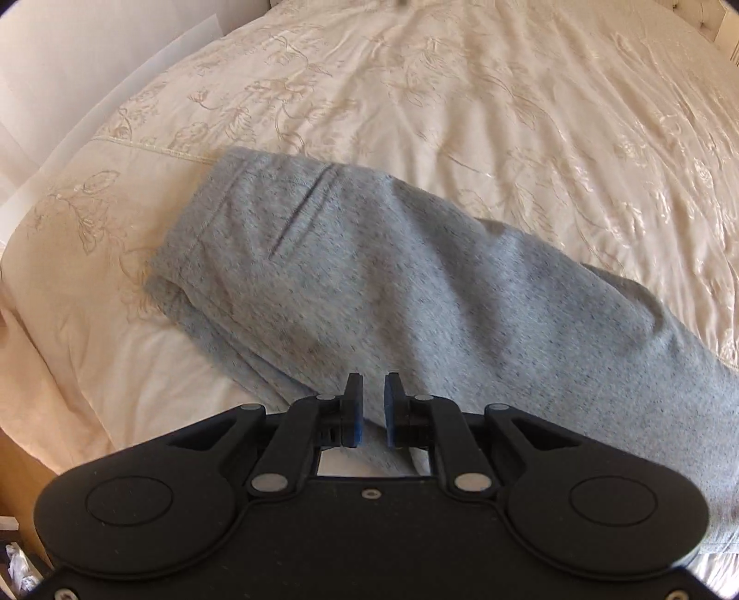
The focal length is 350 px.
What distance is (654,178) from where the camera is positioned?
298 millimetres

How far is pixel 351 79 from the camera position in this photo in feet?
1.21

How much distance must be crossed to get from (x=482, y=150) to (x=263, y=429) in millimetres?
324

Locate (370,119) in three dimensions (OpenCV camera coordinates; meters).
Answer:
(-0.003, -0.193, 0.332)

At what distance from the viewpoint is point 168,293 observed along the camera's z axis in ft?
0.80

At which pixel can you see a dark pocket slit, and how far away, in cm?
(300, 216), 24.1 cm

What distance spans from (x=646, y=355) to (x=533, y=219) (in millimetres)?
156

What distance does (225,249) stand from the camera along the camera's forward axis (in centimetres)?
23.6

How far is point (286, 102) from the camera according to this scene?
351mm

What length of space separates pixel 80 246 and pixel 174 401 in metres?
0.24

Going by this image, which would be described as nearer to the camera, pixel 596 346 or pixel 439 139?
pixel 596 346

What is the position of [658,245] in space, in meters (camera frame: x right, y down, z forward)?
(0.303, -0.058, 0.267)

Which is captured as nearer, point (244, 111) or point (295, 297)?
point (295, 297)

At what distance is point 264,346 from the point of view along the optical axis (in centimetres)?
21.6

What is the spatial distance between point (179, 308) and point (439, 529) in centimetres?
25.4

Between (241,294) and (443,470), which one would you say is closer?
(443,470)

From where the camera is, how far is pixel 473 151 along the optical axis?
12.23 inches

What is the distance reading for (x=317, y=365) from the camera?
0.21 metres
